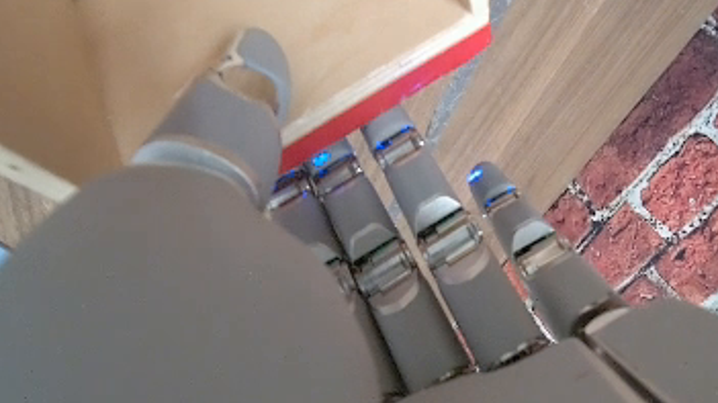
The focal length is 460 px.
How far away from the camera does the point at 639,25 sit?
1.189 feet

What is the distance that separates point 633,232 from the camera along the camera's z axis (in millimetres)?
469

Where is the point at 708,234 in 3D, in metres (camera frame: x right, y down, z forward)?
(0.348, 0.028, 0.408)

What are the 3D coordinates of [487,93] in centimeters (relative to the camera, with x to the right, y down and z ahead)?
(9.6, -7.2, 33.9)

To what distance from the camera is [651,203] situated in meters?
0.452

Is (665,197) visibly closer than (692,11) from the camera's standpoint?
No

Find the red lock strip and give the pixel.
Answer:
[399, 76]

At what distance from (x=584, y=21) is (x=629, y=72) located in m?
0.115

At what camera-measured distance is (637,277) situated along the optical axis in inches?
18.45

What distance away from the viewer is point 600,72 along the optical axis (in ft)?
1.263

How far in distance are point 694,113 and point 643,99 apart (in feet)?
0.171

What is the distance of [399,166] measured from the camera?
5.31 inches

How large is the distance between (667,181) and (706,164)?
0.125 ft

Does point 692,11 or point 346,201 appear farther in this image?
point 692,11

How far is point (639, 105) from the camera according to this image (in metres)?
0.458

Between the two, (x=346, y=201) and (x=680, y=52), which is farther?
(x=680, y=52)

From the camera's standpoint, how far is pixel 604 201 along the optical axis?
1.622 ft

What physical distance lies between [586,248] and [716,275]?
14.1 cm
